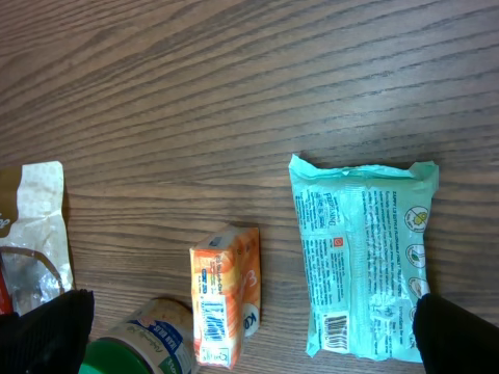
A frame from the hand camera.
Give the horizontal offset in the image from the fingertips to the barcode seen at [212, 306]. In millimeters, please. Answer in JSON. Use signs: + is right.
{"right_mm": -25}

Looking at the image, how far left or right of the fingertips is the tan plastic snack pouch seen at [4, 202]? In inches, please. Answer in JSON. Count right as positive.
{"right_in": -8.9}

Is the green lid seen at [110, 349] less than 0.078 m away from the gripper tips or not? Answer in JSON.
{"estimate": false}

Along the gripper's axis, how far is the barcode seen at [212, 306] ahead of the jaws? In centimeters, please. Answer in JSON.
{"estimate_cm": 7.3}

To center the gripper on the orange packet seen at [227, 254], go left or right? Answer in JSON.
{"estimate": "left"}

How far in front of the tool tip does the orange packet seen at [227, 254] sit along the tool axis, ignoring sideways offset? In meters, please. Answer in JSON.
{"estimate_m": 0.082}

